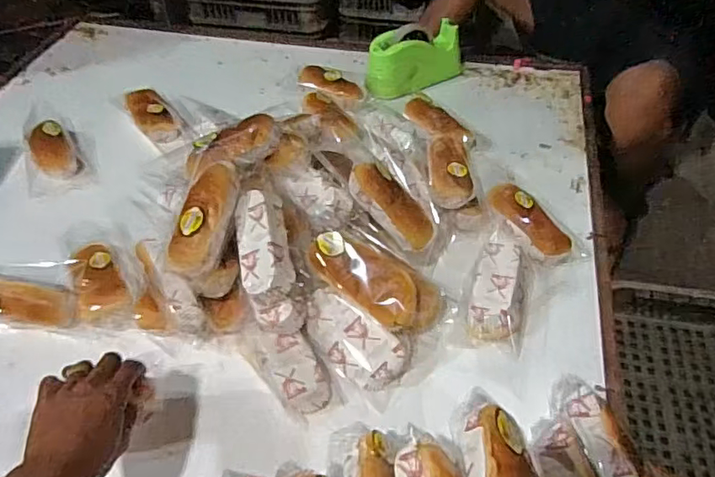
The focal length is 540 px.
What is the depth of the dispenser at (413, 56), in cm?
107.9
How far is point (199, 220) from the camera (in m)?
0.653
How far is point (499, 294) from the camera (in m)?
0.704
